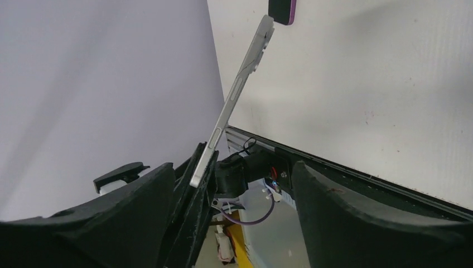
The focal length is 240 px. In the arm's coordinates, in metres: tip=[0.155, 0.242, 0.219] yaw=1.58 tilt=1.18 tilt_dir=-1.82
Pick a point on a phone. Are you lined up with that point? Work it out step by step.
Phone: pixel (281, 18)
Going straight down, the gripper lands at: (447, 102)
Error right in the image ~ -0.271 m
Error up in the image ~ 0.022 m
Image right, in the arm's axes = (cos(yaw), sin(yaw)) = (cos(1.58), sin(1.58)) = (-0.009, 1.000)
Image up, in the arm's axes = (-sin(yaw), cos(yaw)) = (-1.000, -0.009)
Move = error right * image right + error up * image up = -0.271 * (-0.009, 1.000) + 0.022 * (-1.000, -0.009) = (-0.020, -0.271) m
New position = tip + move = (0.155, 0.242) + (-0.020, -0.271) = (0.135, -0.029) m
Length of the move = sqrt((-0.020)**2 + (-0.271)**2) = 0.272 m
Lined up (within 0.02 m)? 0.272 >= 0.02, so no
